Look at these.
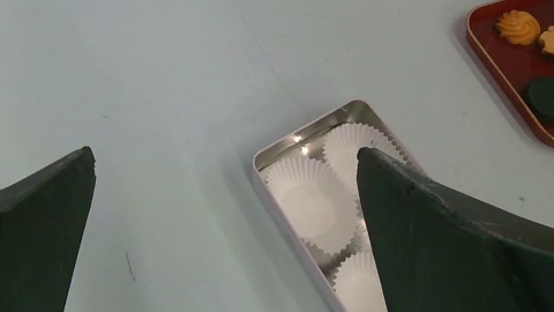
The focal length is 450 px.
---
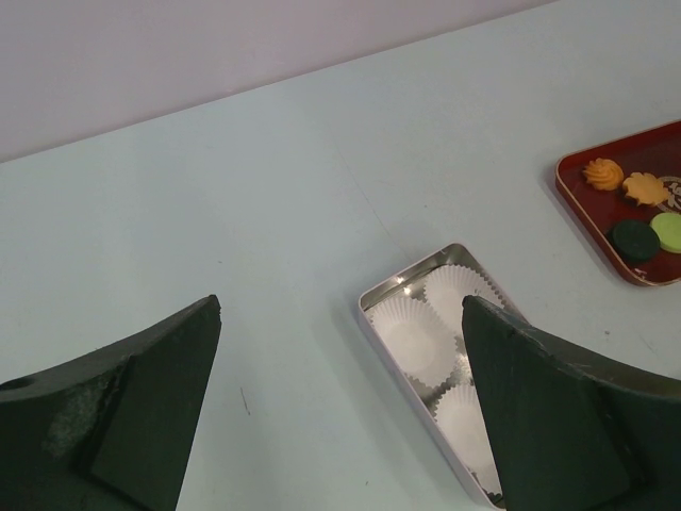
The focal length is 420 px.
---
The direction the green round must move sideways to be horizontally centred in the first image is left.
